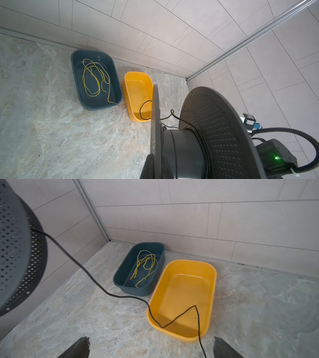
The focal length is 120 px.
Input: What's the along-axis gap between the gripper tips and the dark blue bin located at (120, 273)? A rough figure will do.
Output: Around 40 cm.
Input: Does the TCP fall short of the yellow bin located at (213, 277) after 10 cm along its heading? (yes/no)
Output: Yes.
Input: Relative to the TCP, is the dark blue bin located at (120, 273) off to the right? (yes/no)
Output: No.
